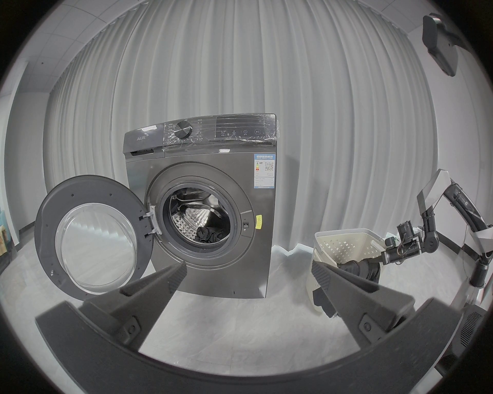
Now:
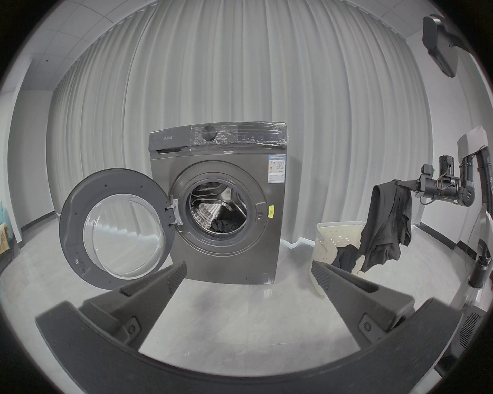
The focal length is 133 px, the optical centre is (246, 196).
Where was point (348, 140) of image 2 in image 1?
[350, 138]
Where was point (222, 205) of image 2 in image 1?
[210, 211]
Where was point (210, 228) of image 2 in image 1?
[195, 236]
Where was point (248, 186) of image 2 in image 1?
[230, 192]
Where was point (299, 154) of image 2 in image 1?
[296, 152]
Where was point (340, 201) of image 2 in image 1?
[342, 205]
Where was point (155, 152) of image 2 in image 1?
[129, 155]
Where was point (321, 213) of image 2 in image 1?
[321, 218]
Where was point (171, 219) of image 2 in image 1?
[147, 229]
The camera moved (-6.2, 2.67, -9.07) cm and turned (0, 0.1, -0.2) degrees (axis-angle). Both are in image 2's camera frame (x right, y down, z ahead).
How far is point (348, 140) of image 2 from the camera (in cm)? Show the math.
Same point in image 1: (350, 138)
Lens distortion: too large to triangulate
Estimated depth ~ 82.3 cm
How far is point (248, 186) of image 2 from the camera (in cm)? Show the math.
Same point in image 1: (230, 192)
Lens distortion: small
Without the rotation = (230, 192) rotated by (0, -0.1, 0.2) degrees = (230, 192)
Parallax in x = 230 - 248 = -18 px
Pixels from centre = 230 - 246 = -16 px
Depth = (focal length * move right - pixels from centre * move ahead) / parallax = (133 * (-6.2) - (-16) * (-9.07)) / (-18) = (-824.6 - 145.12) / (-18) = -969.72 / (-18) = 53.9 cm
